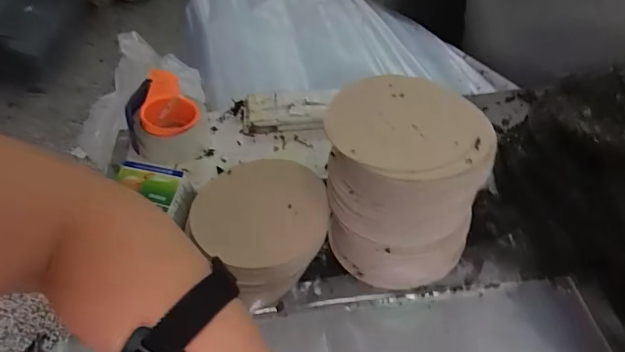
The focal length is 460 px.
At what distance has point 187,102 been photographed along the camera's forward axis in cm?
65.8

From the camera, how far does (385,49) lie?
994mm

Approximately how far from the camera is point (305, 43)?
108.6 centimetres

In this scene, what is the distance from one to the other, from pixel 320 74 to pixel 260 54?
175 mm

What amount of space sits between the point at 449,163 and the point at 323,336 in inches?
9.04

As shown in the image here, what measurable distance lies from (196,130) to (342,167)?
308 mm

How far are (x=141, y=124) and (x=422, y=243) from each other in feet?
1.304

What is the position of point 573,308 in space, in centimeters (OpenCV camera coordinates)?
(28.8, 14.6, 49.3)

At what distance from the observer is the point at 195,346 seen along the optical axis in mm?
248

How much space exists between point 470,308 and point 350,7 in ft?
2.539

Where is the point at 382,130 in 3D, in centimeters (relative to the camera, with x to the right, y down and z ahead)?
(7.3, -4.7, 46.9)

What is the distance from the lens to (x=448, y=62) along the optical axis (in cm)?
95.0

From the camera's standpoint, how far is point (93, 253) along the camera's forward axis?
24.6 cm

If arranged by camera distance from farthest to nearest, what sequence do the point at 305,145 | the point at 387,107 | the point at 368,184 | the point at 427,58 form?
the point at 427,58 → the point at 305,145 → the point at 387,107 → the point at 368,184

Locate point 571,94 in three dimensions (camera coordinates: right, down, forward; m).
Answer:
(0.320, -0.101, 0.555)

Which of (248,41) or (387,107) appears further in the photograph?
(248,41)

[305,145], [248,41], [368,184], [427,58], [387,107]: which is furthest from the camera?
[248,41]

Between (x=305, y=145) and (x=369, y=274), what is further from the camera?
(x=305, y=145)

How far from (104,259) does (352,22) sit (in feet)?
2.860

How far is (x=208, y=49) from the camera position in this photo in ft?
3.955

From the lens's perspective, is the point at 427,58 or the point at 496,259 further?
the point at 427,58

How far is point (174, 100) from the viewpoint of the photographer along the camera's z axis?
0.660 meters

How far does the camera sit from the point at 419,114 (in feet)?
1.579
